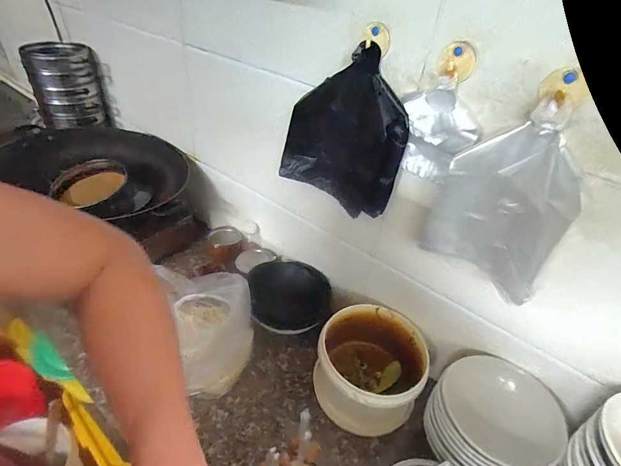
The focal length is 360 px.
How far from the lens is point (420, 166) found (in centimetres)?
58.3

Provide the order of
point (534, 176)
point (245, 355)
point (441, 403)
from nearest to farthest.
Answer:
point (534, 176)
point (441, 403)
point (245, 355)

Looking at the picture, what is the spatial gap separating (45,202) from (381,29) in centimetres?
48.9

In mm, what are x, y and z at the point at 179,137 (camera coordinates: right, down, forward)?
(-512, -373, 1390)

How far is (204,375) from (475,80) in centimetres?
63.3

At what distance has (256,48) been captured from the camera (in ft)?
2.886

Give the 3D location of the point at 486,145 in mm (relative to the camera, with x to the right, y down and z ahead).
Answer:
(241, -120, 488)

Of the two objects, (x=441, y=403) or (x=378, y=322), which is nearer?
(x=441, y=403)

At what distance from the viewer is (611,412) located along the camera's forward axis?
49.4 centimetres

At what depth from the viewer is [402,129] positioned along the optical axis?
22.33 inches

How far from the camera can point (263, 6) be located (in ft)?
2.416

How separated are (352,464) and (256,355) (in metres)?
0.285

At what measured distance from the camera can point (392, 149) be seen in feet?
1.952

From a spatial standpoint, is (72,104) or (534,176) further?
(72,104)

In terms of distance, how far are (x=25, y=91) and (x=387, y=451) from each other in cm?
224.1

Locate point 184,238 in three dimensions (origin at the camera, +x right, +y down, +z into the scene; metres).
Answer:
(-0.354, 0.015, 1.000)

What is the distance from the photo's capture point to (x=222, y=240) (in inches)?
41.19

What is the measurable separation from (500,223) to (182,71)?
0.917 m

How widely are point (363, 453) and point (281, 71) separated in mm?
948

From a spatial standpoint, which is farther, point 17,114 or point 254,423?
point 17,114

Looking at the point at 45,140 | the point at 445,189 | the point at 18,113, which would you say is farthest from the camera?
the point at 18,113

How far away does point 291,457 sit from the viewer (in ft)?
2.001

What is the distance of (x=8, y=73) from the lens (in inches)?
71.16
